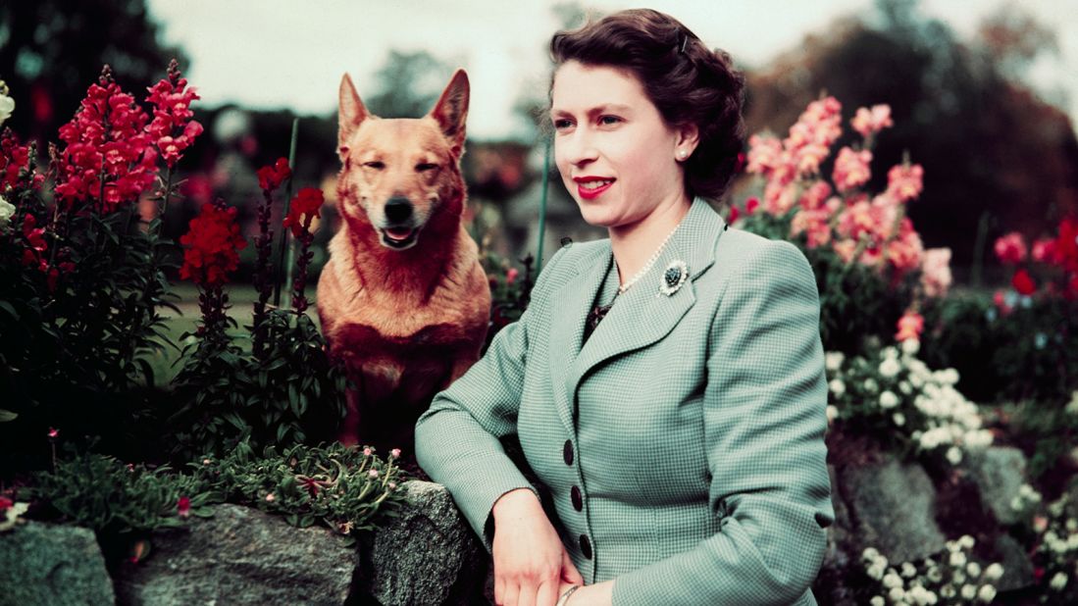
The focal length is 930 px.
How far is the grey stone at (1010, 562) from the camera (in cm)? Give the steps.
Edges: (1006, 532), (1014, 590)
Actual size ≈ 33.5 cm
Size in pixels = sqrt((1014 - 1006)^2 + (590 - 532)^2) = 59 px
Depth = focal length * actual size / size in pixels = 930 * 33.5 / 59 = 528.1 cm
